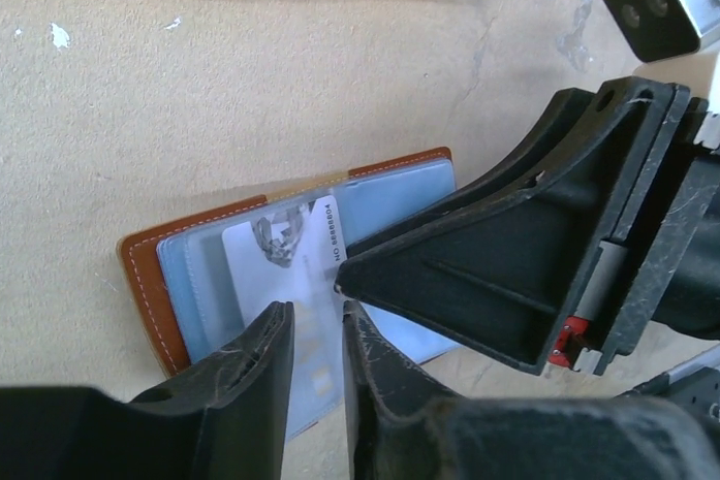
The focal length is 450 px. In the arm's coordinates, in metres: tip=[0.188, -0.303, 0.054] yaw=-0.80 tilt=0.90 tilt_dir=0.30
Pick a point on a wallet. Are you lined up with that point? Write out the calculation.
Wallet: at (186, 262)
Going straight down, the gripper lands at: (269, 290)
Error right in the image ≈ -0.036 m
Error up in the image ≈ 0.015 m
Image right, in the arm's axes = (cos(yaw), sin(yaw)) = (cos(-0.80), sin(-0.80)) = (0.697, -0.717)
Image up, in the arm's axes = (-sin(yaw), cos(yaw)) = (0.717, 0.697)
Move = error right * image right + error up * image up = -0.036 * (0.697, -0.717) + 0.015 * (0.717, 0.697) = (-0.014, 0.036) m
Goal = tip + move = (0.188, -0.303) + (-0.014, 0.036) = (0.174, -0.267) m
Length of the move = sqrt((-0.014)^2 + 0.036^2) = 0.039 m
Lined up (within 0.02 m)? 0.039 >= 0.02, so no
